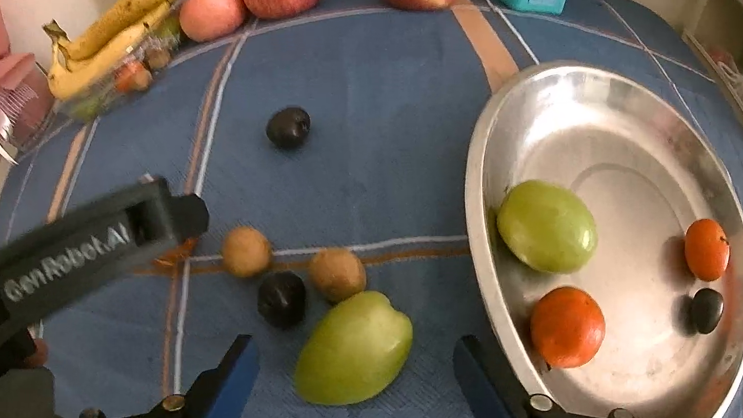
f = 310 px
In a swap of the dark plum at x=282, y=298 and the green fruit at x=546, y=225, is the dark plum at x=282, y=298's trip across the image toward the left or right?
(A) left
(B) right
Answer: B
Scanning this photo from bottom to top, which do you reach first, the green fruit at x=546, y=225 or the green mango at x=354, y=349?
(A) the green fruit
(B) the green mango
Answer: B
